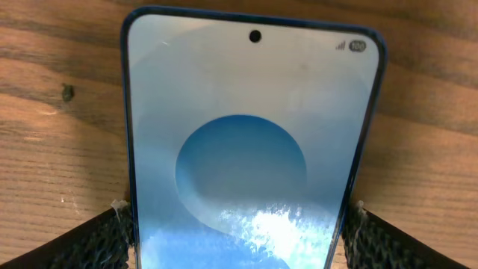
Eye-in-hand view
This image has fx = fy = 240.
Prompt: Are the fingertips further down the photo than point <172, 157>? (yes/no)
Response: Yes

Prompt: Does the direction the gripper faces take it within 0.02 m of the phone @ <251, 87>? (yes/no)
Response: No

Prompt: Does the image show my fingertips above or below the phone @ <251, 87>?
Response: Below

